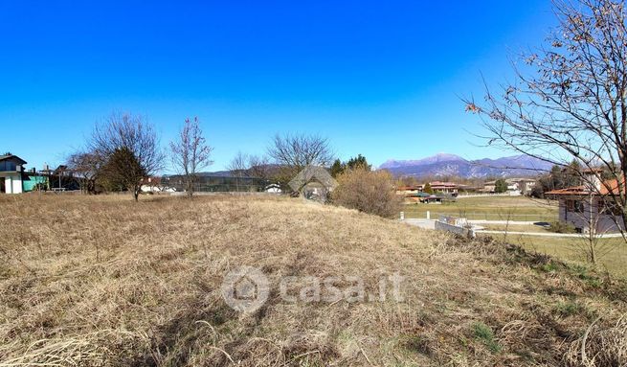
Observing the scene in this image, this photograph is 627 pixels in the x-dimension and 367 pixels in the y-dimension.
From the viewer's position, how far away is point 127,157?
675 inches

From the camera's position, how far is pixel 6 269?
13.0ft

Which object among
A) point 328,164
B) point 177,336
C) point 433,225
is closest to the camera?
point 177,336

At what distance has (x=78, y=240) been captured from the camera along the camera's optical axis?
18.6 ft

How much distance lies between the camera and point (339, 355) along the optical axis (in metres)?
2.27

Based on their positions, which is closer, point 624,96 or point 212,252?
point 624,96

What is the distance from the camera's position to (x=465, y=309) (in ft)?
10.1

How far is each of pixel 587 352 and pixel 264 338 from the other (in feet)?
7.37

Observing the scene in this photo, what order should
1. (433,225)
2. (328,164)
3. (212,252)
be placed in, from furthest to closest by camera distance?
(328,164)
(433,225)
(212,252)

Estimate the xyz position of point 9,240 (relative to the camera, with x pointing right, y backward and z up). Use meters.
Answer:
(-5.17, -5.46, -0.96)

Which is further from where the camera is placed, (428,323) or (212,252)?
(212,252)

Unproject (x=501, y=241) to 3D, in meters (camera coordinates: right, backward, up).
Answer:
(4.16, -7.13, -1.29)

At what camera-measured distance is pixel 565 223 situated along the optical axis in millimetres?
23781

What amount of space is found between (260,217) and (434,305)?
651 centimetres

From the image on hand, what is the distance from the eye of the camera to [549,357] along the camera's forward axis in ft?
7.37

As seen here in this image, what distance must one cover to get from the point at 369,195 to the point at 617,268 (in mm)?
12490

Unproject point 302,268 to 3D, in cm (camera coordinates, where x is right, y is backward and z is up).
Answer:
(-14, -429, -114)

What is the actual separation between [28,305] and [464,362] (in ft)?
12.2

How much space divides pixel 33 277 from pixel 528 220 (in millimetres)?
39902

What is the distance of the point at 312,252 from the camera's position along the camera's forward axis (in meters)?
5.23

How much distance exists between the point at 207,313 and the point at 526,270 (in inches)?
172

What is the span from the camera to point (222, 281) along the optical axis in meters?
3.81

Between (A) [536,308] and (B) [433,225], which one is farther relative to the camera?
(B) [433,225]
